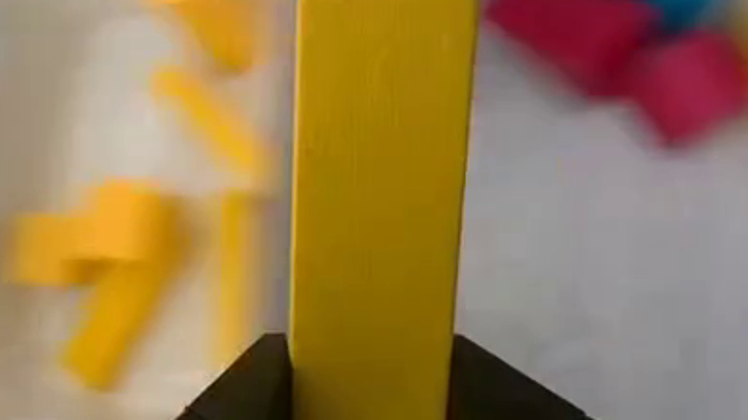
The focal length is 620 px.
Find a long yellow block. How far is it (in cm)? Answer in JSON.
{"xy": [386, 27], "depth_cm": 8.4}
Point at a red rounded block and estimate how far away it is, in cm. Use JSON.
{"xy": [581, 25], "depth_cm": 22.2}
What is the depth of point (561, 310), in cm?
23.1
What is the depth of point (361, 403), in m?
0.09
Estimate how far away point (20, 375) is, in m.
0.27
